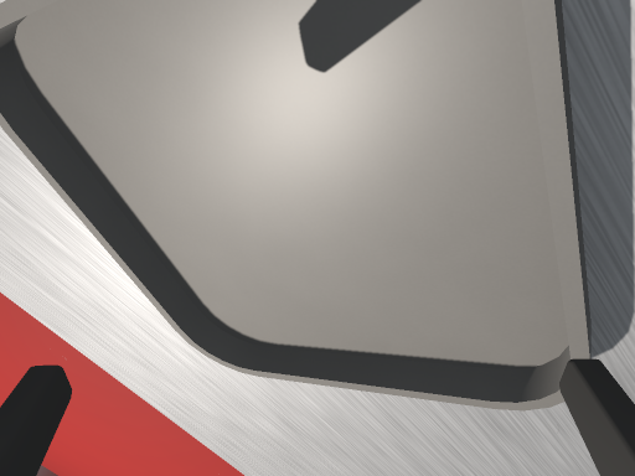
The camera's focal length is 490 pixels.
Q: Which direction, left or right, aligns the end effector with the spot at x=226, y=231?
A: Left
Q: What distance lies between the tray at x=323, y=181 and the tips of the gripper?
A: About 53 millimeters
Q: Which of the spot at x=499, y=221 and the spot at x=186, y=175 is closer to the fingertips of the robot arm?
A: The spot at x=499, y=221
